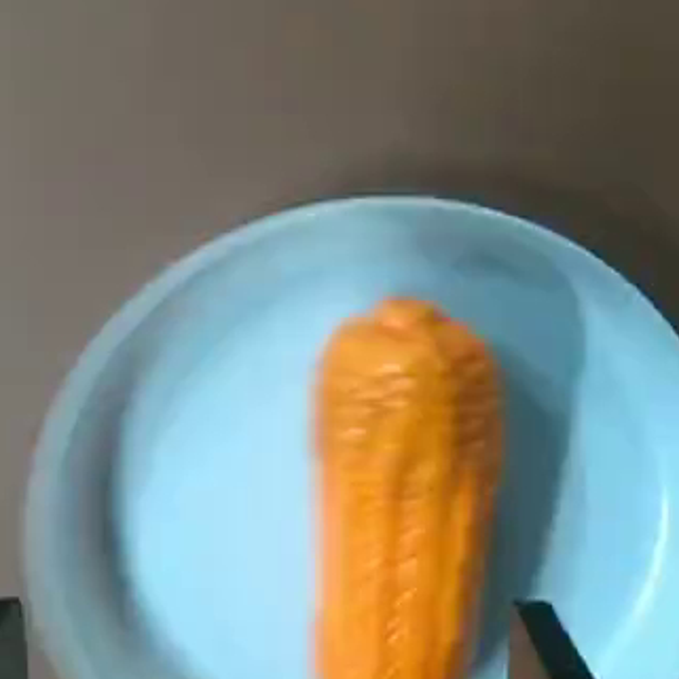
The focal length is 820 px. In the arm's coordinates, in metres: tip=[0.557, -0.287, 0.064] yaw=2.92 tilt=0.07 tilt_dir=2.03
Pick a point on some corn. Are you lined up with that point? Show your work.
Corn: pixel (405, 529)
Spot straight below the gripper: (275, 484)
Error right in the image ≈ 0.029 m
Error up in the image ≈ 0.005 m, ignoring height (the point only appears below the landing spot because of the viewpoint)
Image right, in the arm's axes = (cos(yaw), sin(yaw)) = (cos(2.92), sin(2.92)) = (-0.976, 0.220)
Image up, in the arm's axes = (-sin(yaw), cos(yaw)) = (-0.220, -0.976)
Move = error right × image right + error up × image up = 0.029 × (-0.976, 0.220) + 0.005 × (-0.220, -0.976) = (-0.029, 0.002) m
New position = tip + move = (0.557, -0.287) + (-0.029, 0.002) = (0.528, -0.285) m
Length of the move = √((-0.029)² + 0.002²) = 0.029 m
Lined up (within 0.02 m)? 0.029 ≥ 0.02, so no
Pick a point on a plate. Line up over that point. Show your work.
Plate: pixel (633, 466)
Spot straight below the gripper: (275, 484)
Error right in the image ≈ 0.095 m
Error up in the image ≈ 0.004 m
Image right, in the arm's axes = (cos(yaw), sin(yaw)) = (cos(2.92), sin(2.92)) = (-0.976, 0.220)
Image up, in the arm's axes = (-sin(yaw), cos(yaw)) = (-0.220, -0.976)
Move = error right × image right + error up × image up = 0.095 × (-0.976, 0.220) + 0.004 × (-0.220, -0.976) = (-0.094, 0.017) m
New position = tip + move = (0.557, -0.287) + (-0.094, 0.017) = (0.463, -0.270) m
Length of the move = √((-0.094)² + 0.017²) = 0.096 m
Lined up already (within 0.02 m)? 0.096 ≥ 0.02, so no
